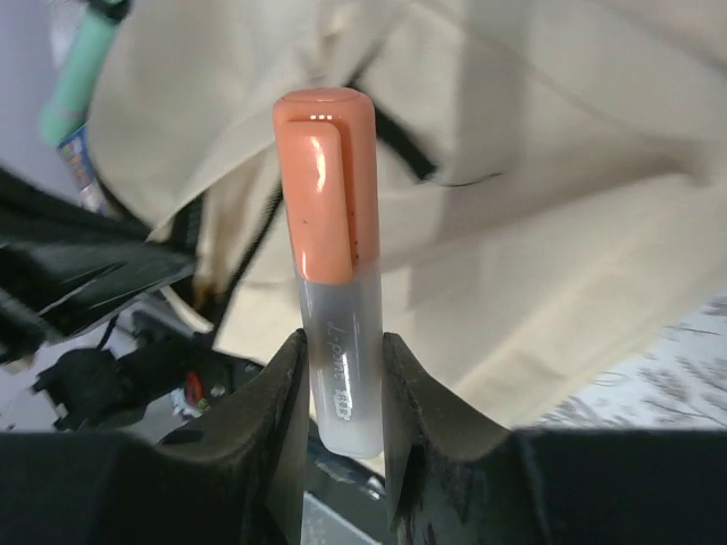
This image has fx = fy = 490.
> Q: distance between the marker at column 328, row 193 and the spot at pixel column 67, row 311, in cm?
20 cm.
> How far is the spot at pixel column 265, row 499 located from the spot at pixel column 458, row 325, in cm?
22 cm.
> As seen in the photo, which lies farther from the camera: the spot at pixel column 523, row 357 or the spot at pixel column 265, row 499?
The spot at pixel column 523, row 357.
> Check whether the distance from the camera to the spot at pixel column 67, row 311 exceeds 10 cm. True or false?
True.
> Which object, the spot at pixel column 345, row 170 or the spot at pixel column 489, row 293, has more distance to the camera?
The spot at pixel column 489, row 293.
